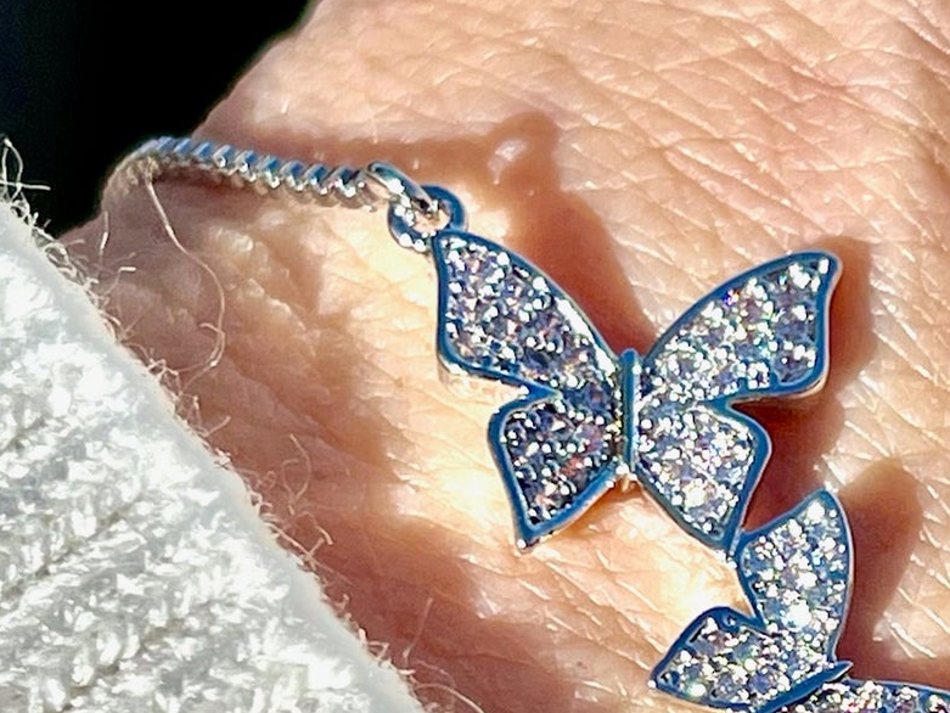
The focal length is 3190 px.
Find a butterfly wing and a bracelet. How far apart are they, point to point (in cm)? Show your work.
Butterfly wing: at (543, 368), depth ≈ 11.6 cm
Bracelet: at (781, 570), depth ≈ 11.4 cm
Difference across the image ≈ 1.1 cm
Depth difference = 11.6 − 11.4 = 0.2 cm
Distance = √(difference across the image² + depth difference²) = √(1.1² + 0.2²) = 1.1 cm
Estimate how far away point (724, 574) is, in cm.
11.7
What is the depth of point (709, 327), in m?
0.117
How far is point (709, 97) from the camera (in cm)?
12.4
